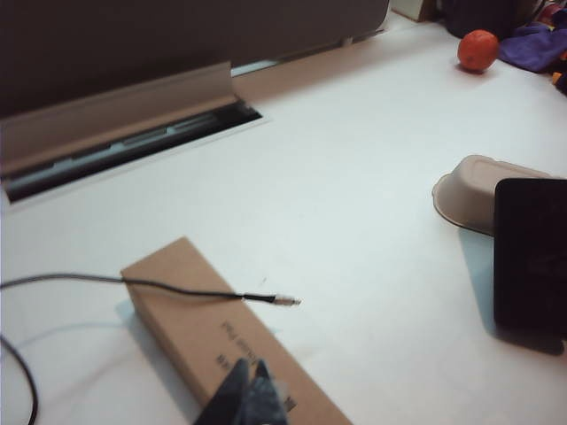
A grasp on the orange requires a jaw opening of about 78 millimeters.
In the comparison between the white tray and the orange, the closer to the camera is the white tray.
